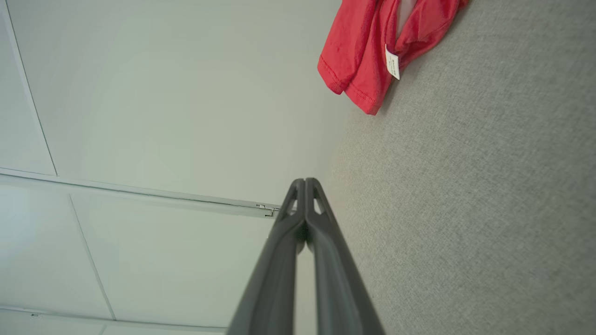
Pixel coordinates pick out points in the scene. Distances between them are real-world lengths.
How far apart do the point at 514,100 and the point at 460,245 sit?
0.09 m

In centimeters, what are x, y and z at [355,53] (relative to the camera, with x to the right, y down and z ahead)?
(6.0, -11.9, 23.9)

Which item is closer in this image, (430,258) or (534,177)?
(534,177)

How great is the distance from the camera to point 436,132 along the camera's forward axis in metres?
0.17

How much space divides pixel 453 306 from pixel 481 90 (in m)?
0.14

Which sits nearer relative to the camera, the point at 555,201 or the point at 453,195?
the point at 555,201

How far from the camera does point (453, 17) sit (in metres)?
0.17

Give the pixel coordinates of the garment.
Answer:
[373,41]

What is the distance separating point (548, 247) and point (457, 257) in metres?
0.05

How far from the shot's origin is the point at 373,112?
0.25 m

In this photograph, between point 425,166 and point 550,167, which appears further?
point 425,166

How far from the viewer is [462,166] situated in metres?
0.15

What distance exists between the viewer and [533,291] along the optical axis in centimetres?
11.1

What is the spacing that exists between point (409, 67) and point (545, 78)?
0.11 m

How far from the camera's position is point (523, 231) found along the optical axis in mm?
117

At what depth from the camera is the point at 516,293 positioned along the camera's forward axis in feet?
0.39

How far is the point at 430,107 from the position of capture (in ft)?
0.59

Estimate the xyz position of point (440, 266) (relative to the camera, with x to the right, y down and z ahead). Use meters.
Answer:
(0.101, 0.071, 0.161)
